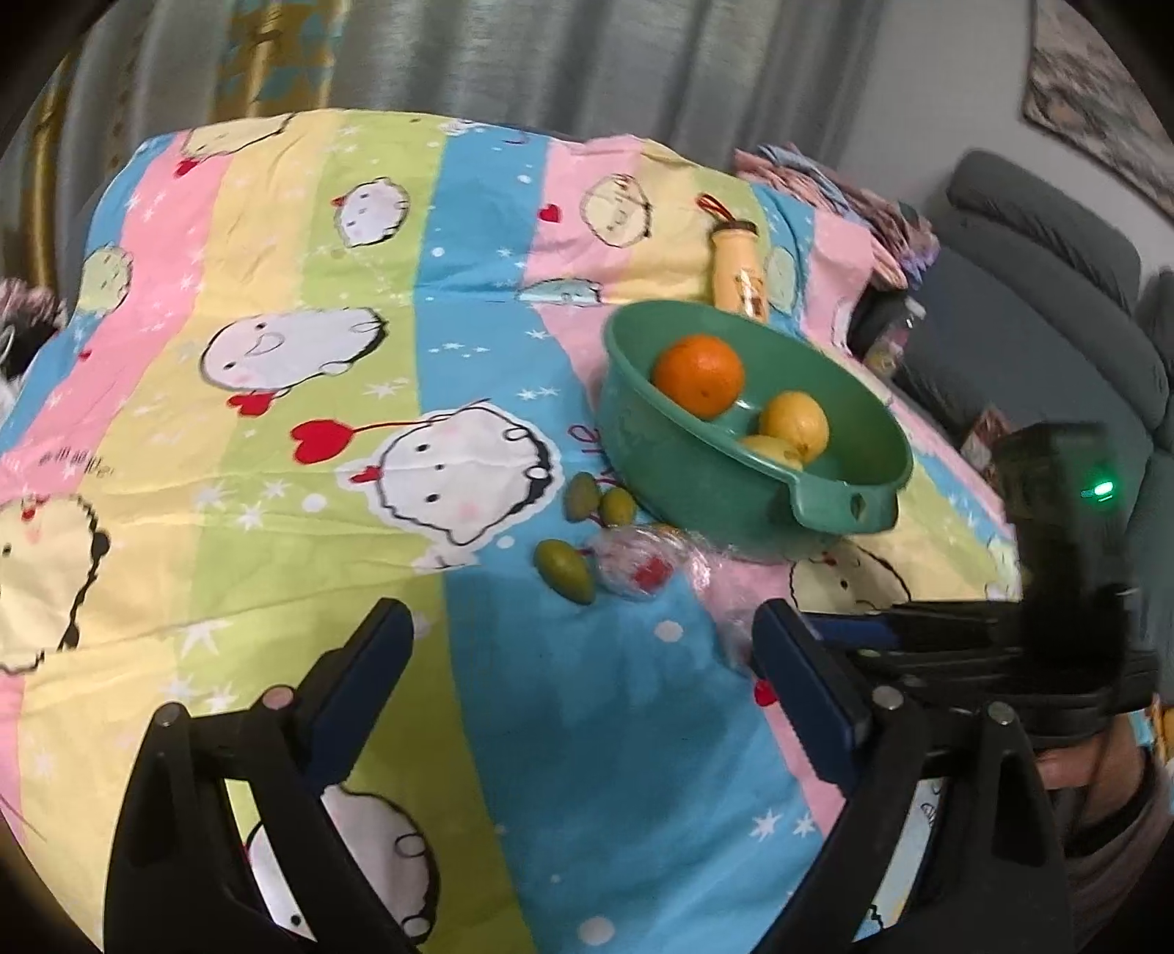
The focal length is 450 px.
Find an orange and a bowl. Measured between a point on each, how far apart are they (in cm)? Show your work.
Orange: at (698, 372), depth ~ 29.6 cm
Bowl: at (687, 468), depth ~ 19.9 cm
Offset in the image plane ~ 7.5 cm
Depth offset = 29.6 - 19.9 = 9.7 cm
Distance = sqrt(offset in the image plane**2 + depth offset**2) = sqrt(7.5**2 + 9.7**2) = 12.3 cm
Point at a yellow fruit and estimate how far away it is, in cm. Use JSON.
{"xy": [792, 415], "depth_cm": 29.2}
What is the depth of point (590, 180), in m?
0.436
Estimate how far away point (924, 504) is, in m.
0.336
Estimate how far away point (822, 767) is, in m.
0.065
